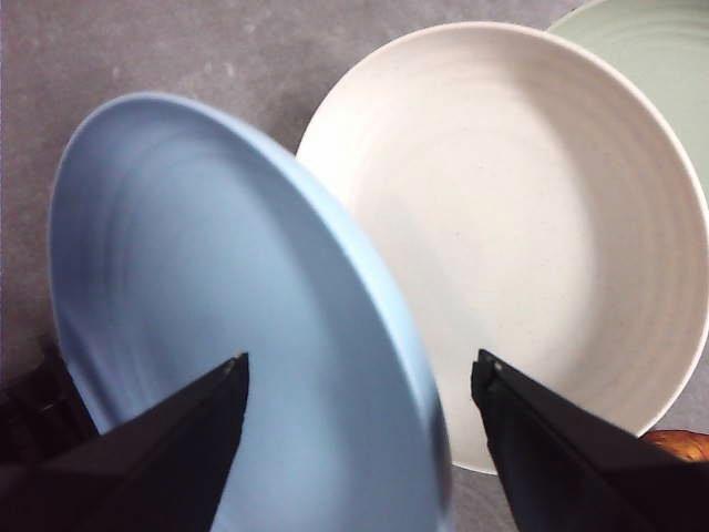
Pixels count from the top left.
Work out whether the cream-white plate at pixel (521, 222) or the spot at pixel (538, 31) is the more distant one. cream-white plate at pixel (521, 222)
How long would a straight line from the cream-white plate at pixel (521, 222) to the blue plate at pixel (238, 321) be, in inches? 5.1
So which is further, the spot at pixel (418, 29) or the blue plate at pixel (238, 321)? spot at pixel (418, 29)
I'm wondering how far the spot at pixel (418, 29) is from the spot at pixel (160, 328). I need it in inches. 14.1
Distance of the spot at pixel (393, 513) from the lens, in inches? 5.6
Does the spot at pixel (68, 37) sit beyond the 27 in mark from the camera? No
